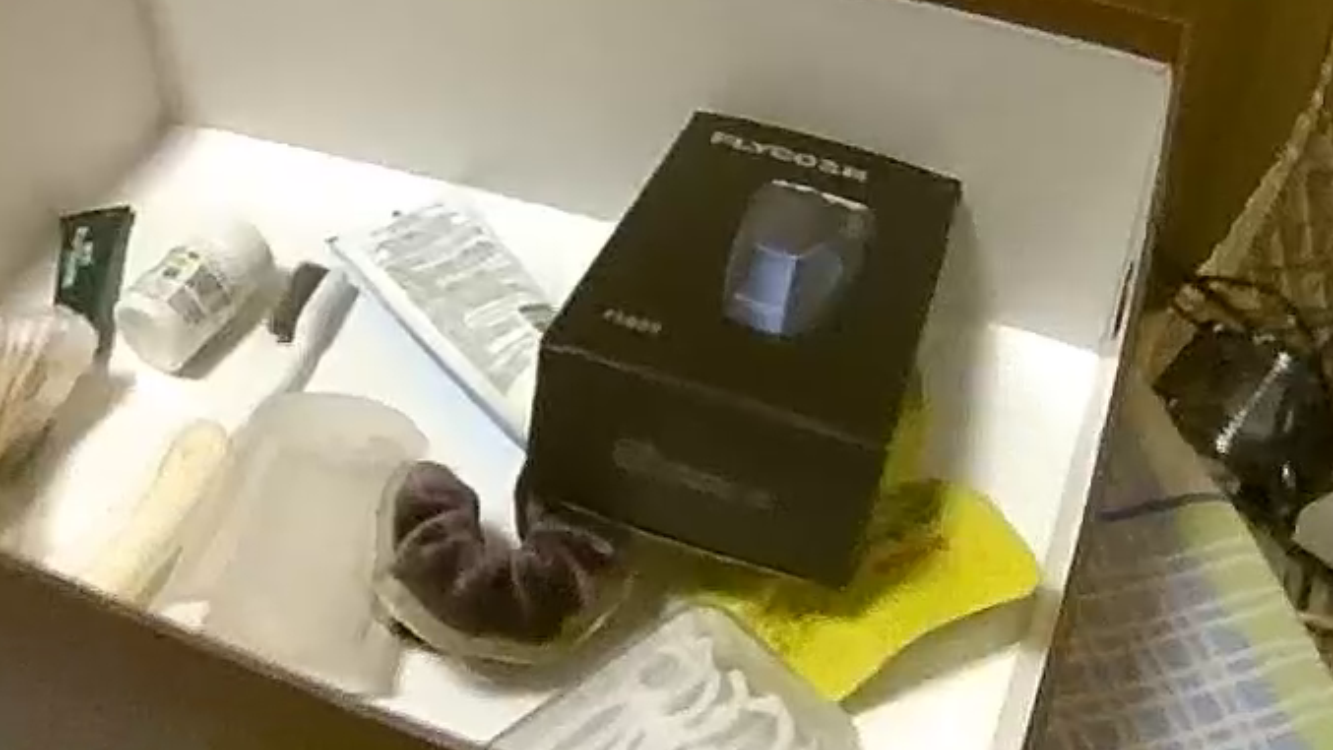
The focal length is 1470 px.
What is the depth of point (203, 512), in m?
0.385
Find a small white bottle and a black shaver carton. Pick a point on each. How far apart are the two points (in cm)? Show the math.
Small white bottle: at (197, 296), depth ~ 41.6 cm
Black shaver carton: at (745, 355), depth ~ 32.0 cm
Offset in the image plane ~ 15.0 cm
Depth offset = 41.6 - 32.0 = 9.6 cm
Distance = sqrt(offset in the image plane**2 + depth offset**2) = sqrt(15.0**2 + 9.6**2) = 17.8 cm
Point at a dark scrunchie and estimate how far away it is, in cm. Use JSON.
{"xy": [499, 571], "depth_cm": 33.4}
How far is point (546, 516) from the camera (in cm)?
34.5
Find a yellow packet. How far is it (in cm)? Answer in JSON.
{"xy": [912, 601], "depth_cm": 33.7}
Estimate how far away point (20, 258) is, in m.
0.458
